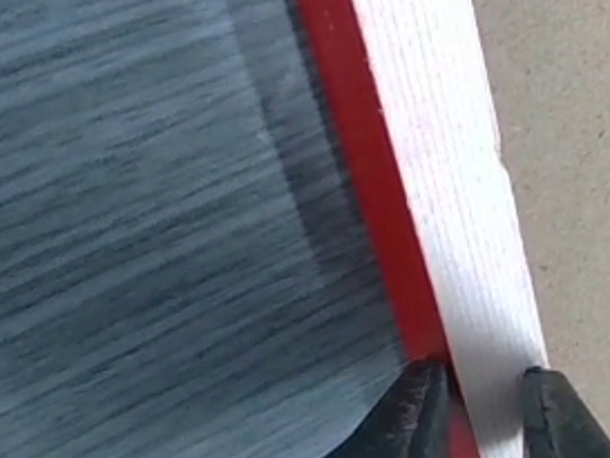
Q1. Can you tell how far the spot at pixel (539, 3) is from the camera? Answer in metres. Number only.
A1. 0.139

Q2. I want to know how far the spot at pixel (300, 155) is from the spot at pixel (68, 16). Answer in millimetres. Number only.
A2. 35

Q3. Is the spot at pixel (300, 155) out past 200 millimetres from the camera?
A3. No

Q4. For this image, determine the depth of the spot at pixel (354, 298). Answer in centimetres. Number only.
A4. 15.1

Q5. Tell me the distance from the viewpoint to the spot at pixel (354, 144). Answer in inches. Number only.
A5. 5.4

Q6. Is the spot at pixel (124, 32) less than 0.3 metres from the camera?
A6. Yes

